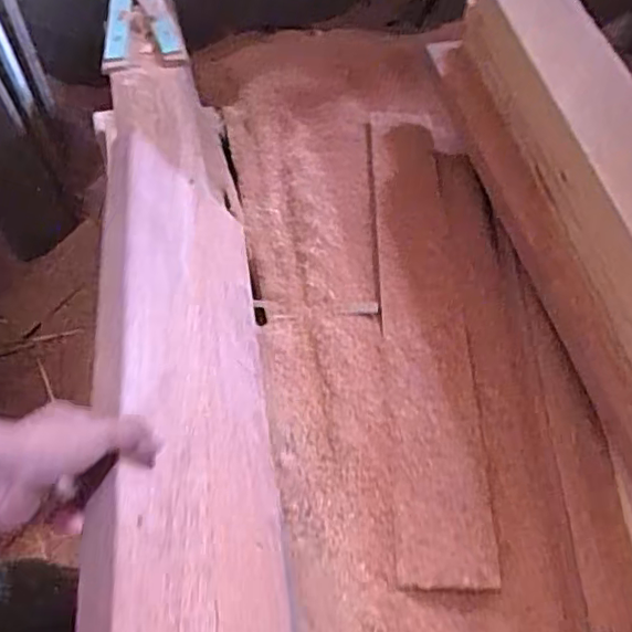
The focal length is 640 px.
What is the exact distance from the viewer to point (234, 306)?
76.6 cm

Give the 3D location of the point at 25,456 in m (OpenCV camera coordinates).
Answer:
(-0.187, 0.091, 0.416)

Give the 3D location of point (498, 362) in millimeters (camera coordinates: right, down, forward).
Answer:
(247, 63, 871)

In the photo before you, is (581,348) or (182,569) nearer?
(182,569)

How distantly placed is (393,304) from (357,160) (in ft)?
1.114

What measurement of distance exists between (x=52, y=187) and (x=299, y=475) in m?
1.112

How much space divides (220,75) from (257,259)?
68.3 centimetres

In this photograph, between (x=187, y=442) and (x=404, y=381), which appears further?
(x=404, y=381)

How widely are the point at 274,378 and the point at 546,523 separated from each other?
1.187ft

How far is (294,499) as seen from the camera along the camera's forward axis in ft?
2.309

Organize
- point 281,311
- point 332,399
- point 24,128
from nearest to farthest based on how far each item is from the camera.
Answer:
1. point 332,399
2. point 281,311
3. point 24,128

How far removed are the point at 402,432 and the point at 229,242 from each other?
0.327 meters

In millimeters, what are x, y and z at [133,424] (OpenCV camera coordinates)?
(-136, 81, 481)

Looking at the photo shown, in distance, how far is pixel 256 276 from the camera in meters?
0.980

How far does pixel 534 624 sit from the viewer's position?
67.2 cm

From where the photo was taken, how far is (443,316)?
35.42 inches

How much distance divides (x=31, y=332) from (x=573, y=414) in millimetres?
1253

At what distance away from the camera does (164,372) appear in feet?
1.894

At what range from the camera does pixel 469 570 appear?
0.693 metres

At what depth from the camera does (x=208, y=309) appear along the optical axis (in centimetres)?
69.9

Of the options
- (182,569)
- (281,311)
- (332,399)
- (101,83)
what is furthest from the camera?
(101,83)

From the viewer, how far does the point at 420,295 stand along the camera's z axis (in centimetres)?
92.5

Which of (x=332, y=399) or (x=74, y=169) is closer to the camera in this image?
(x=332, y=399)
